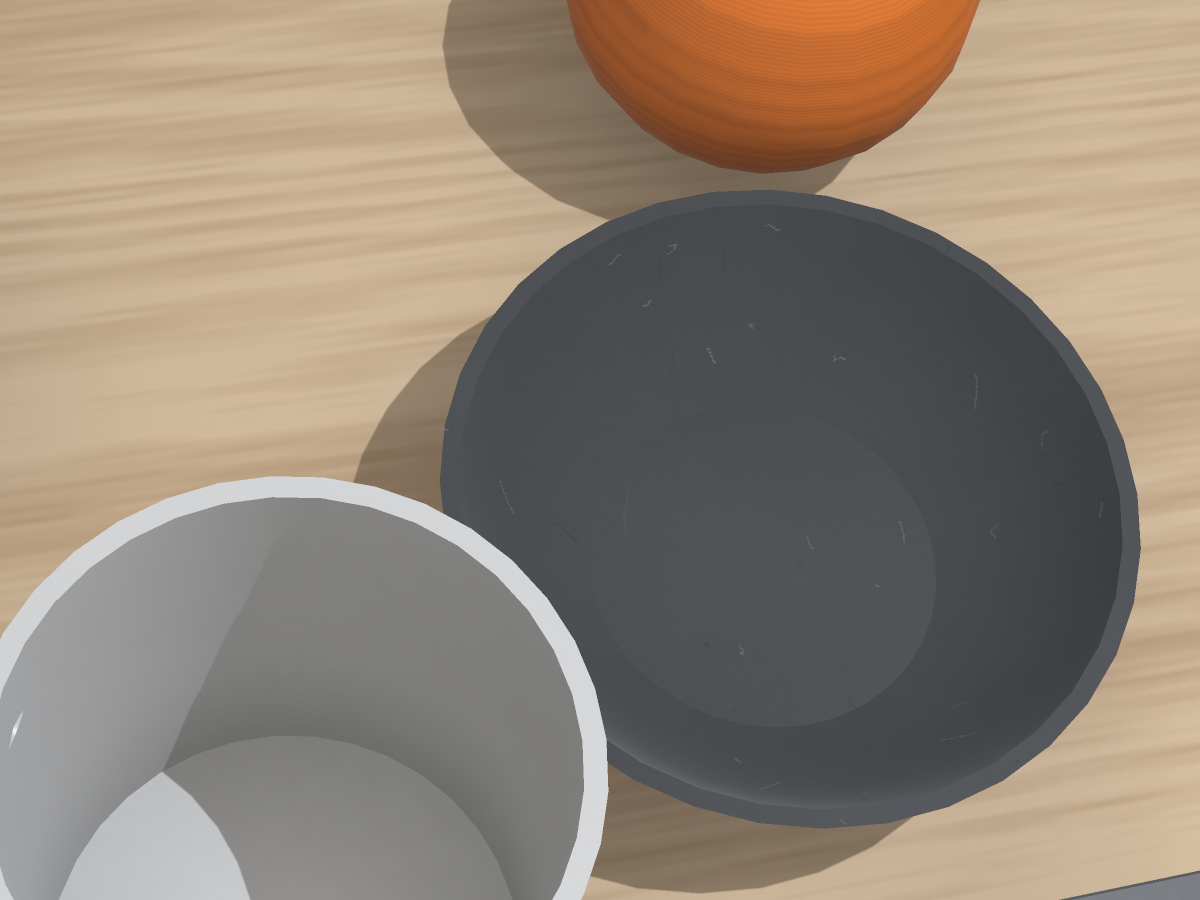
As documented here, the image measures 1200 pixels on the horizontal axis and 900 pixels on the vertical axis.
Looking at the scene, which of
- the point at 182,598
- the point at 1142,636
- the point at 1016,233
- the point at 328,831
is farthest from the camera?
the point at 1016,233

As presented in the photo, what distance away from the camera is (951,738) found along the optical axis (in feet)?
1.252

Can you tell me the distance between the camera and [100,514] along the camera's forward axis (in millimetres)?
400

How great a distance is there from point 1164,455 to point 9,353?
8.07 inches

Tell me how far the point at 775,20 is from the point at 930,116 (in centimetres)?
7.4

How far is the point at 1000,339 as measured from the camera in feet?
1.335

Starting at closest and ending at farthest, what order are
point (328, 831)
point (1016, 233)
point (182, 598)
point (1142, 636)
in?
1. point (182, 598)
2. point (328, 831)
3. point (1142, 636)
4. point (1016, 233)

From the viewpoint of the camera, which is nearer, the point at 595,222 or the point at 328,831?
the point at 328,831

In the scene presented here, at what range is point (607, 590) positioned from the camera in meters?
0.401

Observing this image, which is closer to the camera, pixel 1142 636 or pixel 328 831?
pixel 328 831

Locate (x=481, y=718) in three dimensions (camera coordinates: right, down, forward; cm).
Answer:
(-1.7, 3.9, 34.4)

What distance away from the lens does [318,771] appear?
38.0cm

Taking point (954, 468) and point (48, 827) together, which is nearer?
point (48, 827)

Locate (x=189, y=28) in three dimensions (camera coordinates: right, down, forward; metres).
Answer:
(-0.077, -0.079, 0.448)

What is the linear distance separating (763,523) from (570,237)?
0.220 ft

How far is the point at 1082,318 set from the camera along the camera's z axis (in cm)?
44.2

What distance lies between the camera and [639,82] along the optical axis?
0.412 metres

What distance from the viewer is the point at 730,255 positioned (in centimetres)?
41.1

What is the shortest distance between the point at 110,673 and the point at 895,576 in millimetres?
142

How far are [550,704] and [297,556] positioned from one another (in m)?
0.041

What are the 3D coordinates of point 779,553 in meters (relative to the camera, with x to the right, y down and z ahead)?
(0.031, 0.018, 0.408)

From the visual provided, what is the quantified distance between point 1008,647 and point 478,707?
9.9 centimetres

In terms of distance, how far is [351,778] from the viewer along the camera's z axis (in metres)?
0.380
